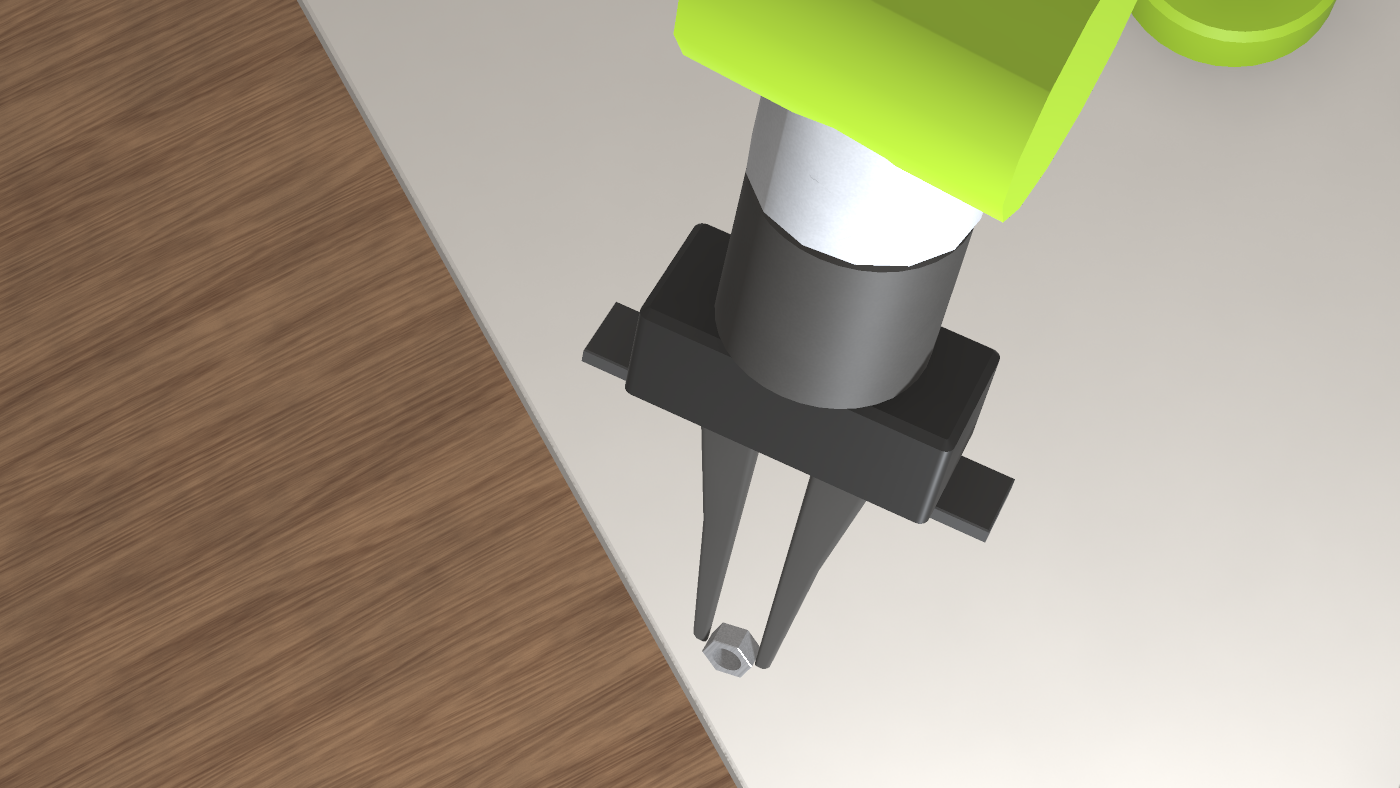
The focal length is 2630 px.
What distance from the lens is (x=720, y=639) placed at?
0.888 meters

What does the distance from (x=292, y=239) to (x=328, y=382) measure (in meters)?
0.118

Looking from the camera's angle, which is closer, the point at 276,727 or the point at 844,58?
the point at 844,58

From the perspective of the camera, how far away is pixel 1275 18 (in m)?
1.290

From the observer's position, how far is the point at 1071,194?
4.262 ft

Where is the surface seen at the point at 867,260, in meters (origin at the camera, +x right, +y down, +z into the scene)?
(0.044, -0.035, 0.694)

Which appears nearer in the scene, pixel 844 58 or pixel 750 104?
pixel 844 58

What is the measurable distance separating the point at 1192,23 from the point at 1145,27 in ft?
0.114

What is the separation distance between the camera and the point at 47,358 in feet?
6.354

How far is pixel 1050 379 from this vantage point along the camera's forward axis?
4.160 feet

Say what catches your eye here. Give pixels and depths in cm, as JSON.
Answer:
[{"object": "nut", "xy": [731, 650], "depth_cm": 88.7}]

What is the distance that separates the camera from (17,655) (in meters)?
1.864

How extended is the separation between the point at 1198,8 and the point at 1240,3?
2.1cm

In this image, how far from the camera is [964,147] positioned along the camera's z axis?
0.633m

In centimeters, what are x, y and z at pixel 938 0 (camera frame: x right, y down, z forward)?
(5.6, -9.3, 62.0)

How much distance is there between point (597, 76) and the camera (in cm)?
132.3

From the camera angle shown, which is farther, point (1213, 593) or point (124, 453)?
point (124, 453)

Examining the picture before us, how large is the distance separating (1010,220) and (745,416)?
54.9 centimetres
